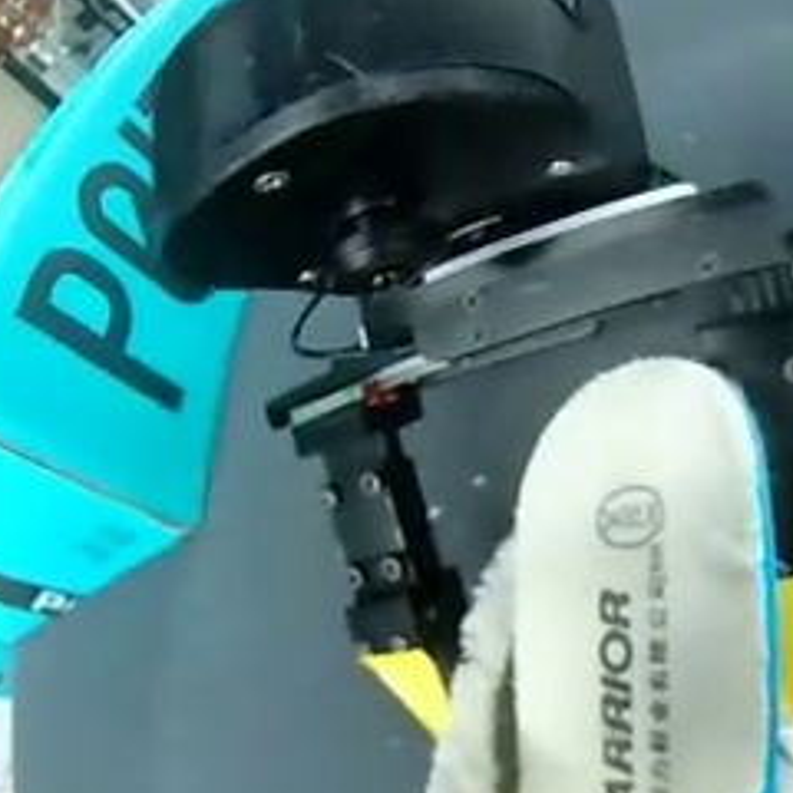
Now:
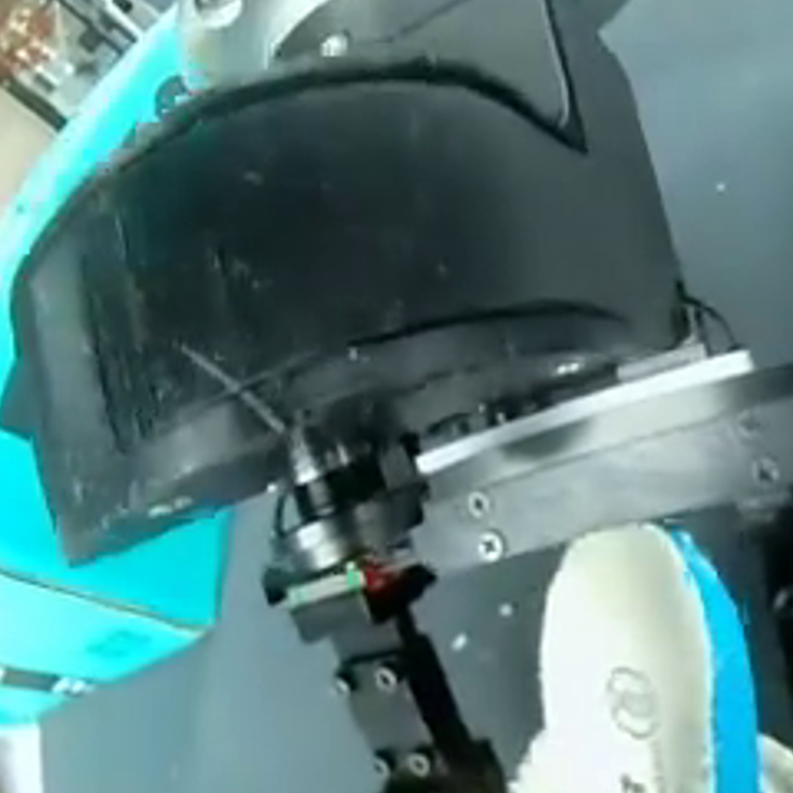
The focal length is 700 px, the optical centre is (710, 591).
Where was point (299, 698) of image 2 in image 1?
[280, 587]
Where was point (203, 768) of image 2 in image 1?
[177, 666]
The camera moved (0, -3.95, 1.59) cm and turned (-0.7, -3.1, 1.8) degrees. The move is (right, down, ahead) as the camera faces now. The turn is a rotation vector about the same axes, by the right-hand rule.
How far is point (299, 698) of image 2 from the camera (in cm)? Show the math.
In image 1: (280, 587)
Lens distortion: too large to triangulate
Depth: about 22.6 cm
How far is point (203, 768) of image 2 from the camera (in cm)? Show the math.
In image 1: (177, 666)
Lens distortion: too large to triangulate
Depth: about 23.7 cm
